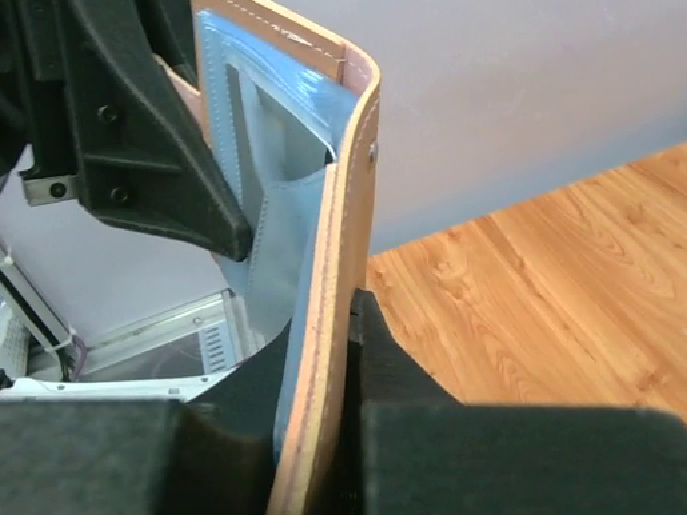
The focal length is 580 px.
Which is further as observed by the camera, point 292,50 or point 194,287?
point 194,287

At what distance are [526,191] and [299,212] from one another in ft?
2.511

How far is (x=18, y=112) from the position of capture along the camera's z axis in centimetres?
27.7

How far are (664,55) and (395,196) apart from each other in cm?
43.2

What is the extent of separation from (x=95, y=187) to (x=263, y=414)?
0.530 feet

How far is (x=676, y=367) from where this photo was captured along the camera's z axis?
571 mm

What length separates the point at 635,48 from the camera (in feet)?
2.469

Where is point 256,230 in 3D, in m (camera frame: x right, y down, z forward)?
(-0.025, -0.008, 0.167)

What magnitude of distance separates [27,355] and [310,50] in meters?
0.720

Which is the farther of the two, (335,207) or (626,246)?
(626,246)

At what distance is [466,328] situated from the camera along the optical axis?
0.665 meters

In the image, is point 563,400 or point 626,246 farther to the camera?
point 626,246

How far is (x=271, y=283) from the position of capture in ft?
0.550

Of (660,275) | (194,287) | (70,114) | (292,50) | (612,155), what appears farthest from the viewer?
(612,155)

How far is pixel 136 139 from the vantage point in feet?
0.662

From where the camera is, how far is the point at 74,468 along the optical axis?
0.033 metres

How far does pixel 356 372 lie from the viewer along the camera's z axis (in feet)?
0.303

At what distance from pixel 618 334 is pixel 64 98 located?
0.588 m

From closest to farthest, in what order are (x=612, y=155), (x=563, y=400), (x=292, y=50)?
(x=292, y=50) → (x=563, y=400) → (x=612, y=155)

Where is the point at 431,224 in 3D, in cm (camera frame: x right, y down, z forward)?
(12.9, -4.8, 83.1)

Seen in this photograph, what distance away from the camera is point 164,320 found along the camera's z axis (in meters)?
0.780

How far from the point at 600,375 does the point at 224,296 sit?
0.478 meters

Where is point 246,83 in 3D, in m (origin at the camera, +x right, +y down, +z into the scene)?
(-0.024, -0.044, 0.144)
